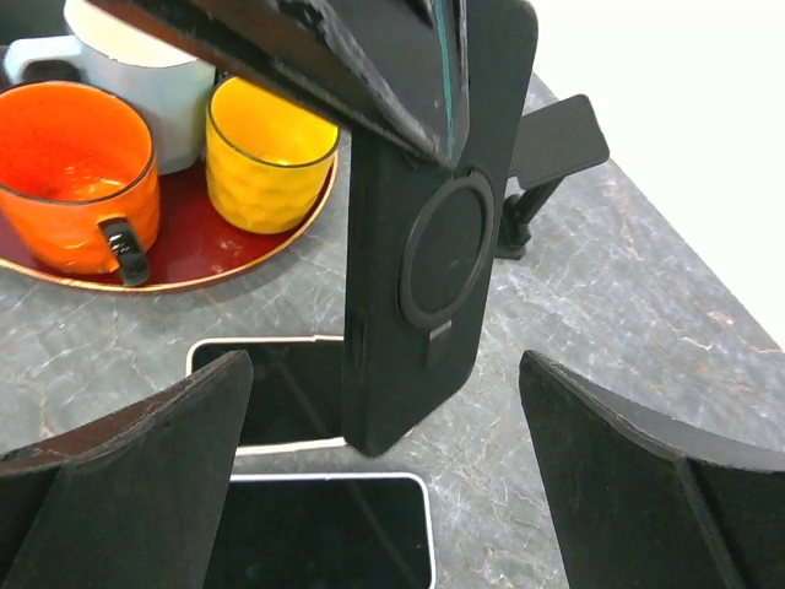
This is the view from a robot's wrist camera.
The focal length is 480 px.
Q1. If the yellow cup were knocked straight sideways toward the closer of the photo's left and right edges, which edge would it head for, right or left? Return JSON.
A1. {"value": "left"}

Q2. In a copy of this image mirrored left-to-right, is the black phone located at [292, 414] to the left or right of the orange mug? Return JSON.
A2. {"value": "left"}

Q3. If I poke the left side of the black phone, as seen in the image, does it move closer to the orange mug? Return JSON.
A3. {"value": "no"}

